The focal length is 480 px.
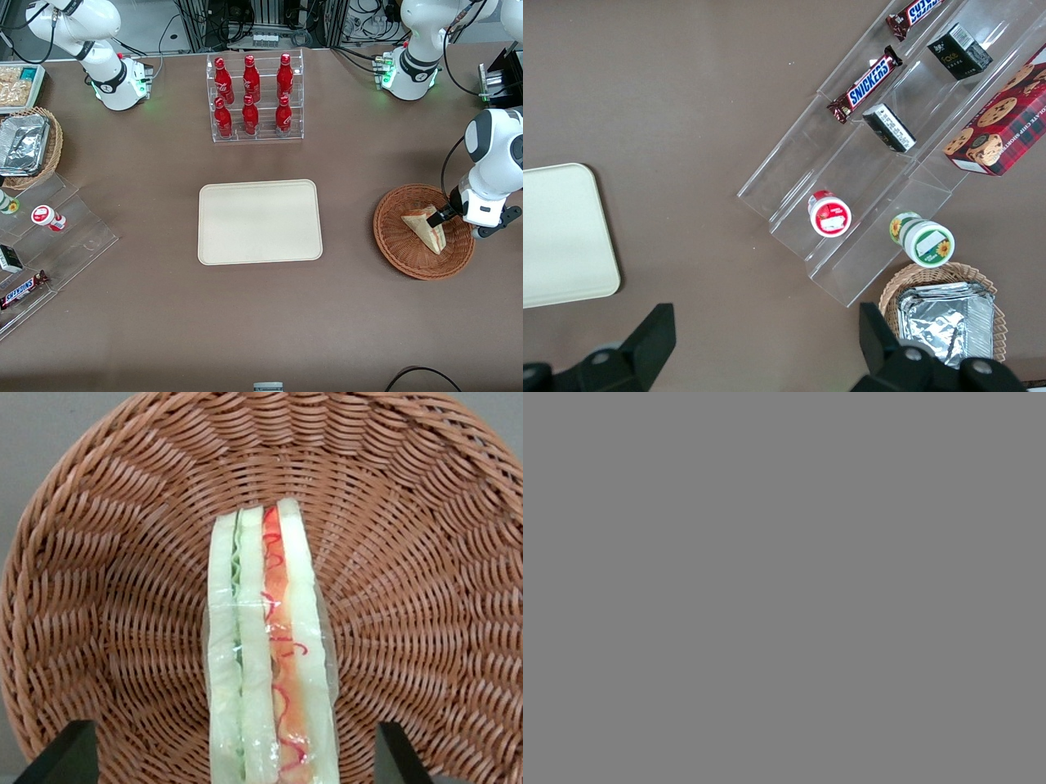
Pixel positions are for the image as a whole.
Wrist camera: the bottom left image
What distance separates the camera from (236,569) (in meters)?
0.226

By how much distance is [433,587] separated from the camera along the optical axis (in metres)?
0.273

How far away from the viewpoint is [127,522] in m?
0.267

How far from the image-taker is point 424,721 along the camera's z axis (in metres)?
0.286

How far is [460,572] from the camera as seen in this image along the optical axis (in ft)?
0.893

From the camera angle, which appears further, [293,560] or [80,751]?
[293,560]

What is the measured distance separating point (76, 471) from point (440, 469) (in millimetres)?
180

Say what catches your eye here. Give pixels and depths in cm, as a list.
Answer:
- basket (467, 596): 27.5 cm
- sandwich (269, 682): 19.2 cm

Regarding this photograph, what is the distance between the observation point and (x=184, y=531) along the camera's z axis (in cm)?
27.2

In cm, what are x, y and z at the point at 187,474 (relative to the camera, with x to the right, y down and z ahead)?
(-4.1, -6.4, 26.6)

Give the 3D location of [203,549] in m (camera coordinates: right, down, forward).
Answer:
(-0.033, -0.023, 0.272)

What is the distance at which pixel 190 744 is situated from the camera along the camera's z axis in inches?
11.45

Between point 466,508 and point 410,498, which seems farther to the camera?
point 410,498

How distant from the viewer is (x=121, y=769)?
27.8cm

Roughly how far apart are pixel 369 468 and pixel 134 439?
0.417 feet

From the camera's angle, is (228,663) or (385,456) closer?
(228,663)

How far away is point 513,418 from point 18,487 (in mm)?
292

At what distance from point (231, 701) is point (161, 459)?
134 mm
